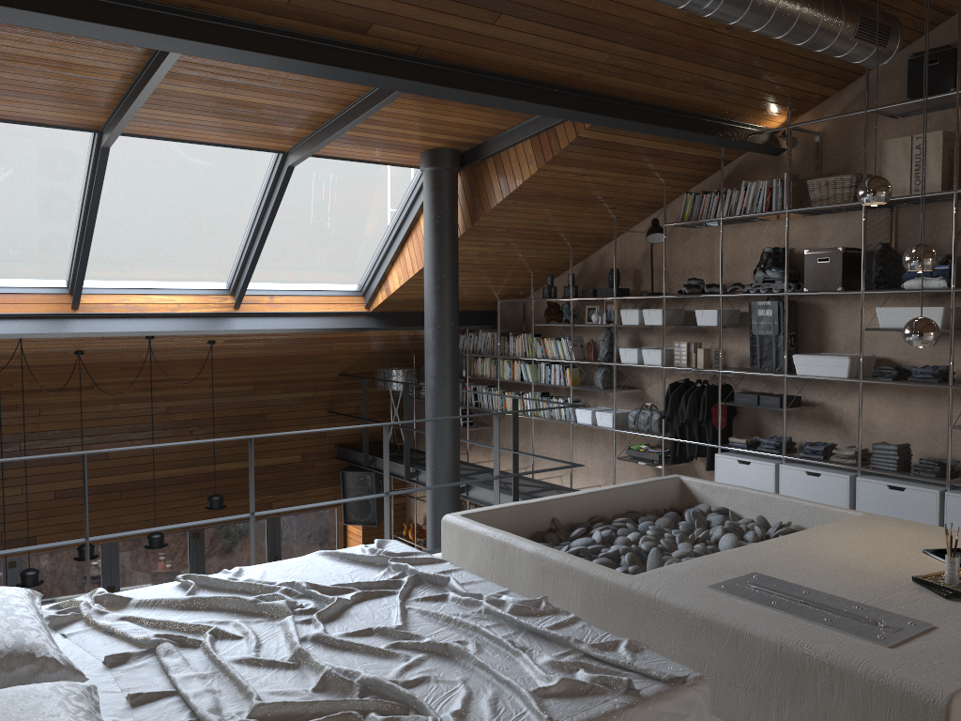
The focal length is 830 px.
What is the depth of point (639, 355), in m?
7.153
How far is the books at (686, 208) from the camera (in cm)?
670.9
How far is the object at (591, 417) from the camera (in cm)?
770.9
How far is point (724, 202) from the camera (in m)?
6.357
